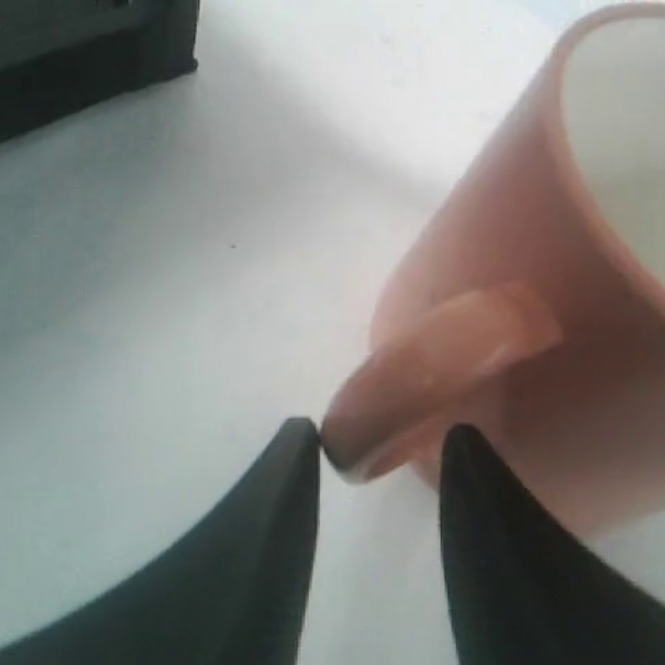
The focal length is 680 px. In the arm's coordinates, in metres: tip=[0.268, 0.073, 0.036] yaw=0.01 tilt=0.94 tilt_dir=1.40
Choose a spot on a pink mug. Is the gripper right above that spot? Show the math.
Pink mug: pixel (614, 376)
Going straight down, the gripper lands at: (341, 558)
Offset right in the image ≈ 0.027 m
Offset up in the image ≈ 0.013 m
Image right, in the arm's axes = (cos(yaw), sin(yaw)) = (cos(0.01), sin(0.01)) = (1.000, 0.010)
Image up, in the arm's axes = (-sin(yaw), cos(yaw)) = (-0.010, 1.000)
Move = offset right × image right + offset up × image up = 0.027 × (1.000, 0.010) + 0.013 × (-0.010, 1.000) = (0.027, 0.013) m
Target = tip + move = (0.268, 0.073) + (0.027, 0.013) = (0.295, 0.086) m
Length of the move = √(0.027² + 0.013²) = 0.030 m
Lined up (within 0.02 m)? 0.030 ≥ 0.02, so no
